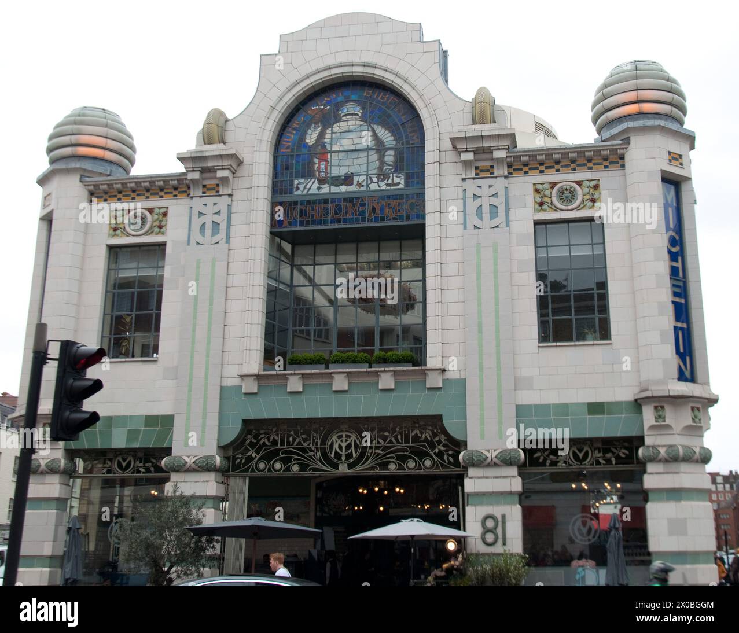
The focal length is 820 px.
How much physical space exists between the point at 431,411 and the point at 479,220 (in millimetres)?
5666

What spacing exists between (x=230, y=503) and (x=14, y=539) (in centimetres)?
1573

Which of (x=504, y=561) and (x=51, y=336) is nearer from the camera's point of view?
(x=504, y=561)

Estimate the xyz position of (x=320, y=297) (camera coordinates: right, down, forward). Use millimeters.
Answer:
(-1524, -590, 25636)

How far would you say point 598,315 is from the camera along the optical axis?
74.7 ft

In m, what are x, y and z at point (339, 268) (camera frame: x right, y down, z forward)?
(-0.95, -1.51, 25.86)

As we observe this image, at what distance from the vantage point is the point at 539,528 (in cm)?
2159

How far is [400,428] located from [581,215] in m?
7.97

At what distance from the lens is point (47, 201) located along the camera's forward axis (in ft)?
88.3

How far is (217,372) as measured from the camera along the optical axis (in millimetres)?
23783

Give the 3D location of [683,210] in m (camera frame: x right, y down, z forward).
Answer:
(8.92, -3.00, 23.29)

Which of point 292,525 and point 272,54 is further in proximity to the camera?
point 272,54

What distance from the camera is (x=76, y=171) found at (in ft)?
86.0

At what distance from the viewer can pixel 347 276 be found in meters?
25.7

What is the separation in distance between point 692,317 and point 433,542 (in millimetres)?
9570

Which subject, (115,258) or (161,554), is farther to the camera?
(115,258)

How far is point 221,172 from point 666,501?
1570 centimetres

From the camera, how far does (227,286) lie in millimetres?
24549

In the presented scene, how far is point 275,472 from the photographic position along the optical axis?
23.4 meters

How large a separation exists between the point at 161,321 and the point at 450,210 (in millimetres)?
9264

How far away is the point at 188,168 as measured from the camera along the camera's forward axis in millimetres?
25246
